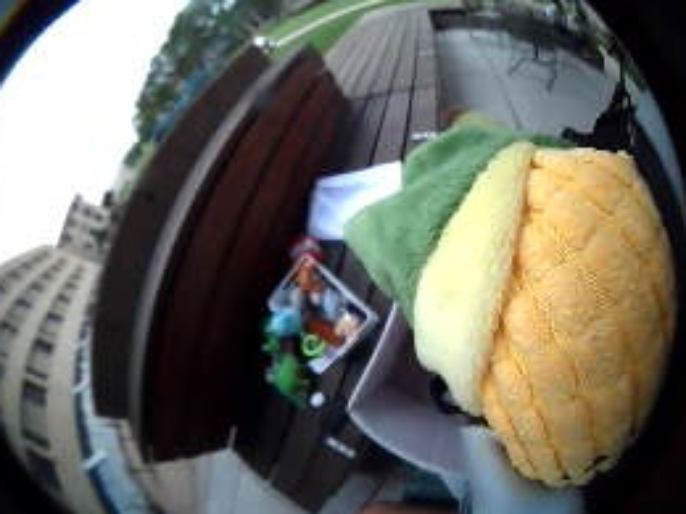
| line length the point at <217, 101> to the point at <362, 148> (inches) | 32.3 |
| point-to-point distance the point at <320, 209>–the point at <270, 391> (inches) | 36.5 |
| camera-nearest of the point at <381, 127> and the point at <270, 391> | point at <270, 391> |
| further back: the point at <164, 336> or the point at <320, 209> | point at <320, 209> |
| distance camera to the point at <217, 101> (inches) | 28.8 |
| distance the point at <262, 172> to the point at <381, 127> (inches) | 27.0 |
